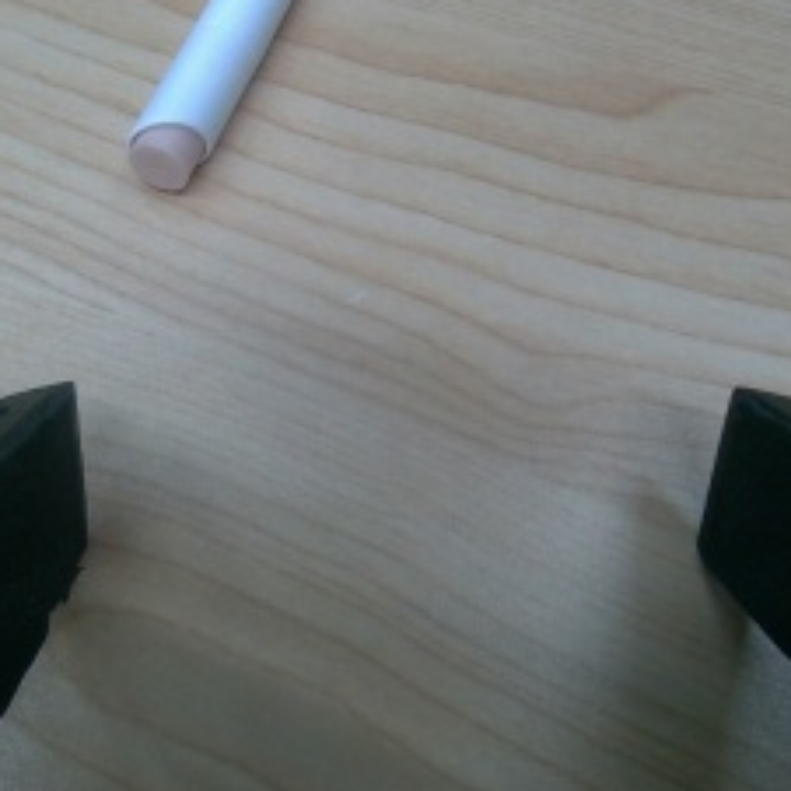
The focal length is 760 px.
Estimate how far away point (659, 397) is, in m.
0.11
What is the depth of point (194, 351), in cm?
11.6
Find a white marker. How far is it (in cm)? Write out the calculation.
Location: (215, 71)
Endpoints: (175, 52), (242, 91)
Span in pixels = √((242 - 175)² + (91 - 52)²) = 78 px
Real span ≈ 1.3 cm
Depth = focal length × real span / span in pixels = 760 × 1.3 / 78 = 12.7 cm
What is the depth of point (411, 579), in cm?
10.1
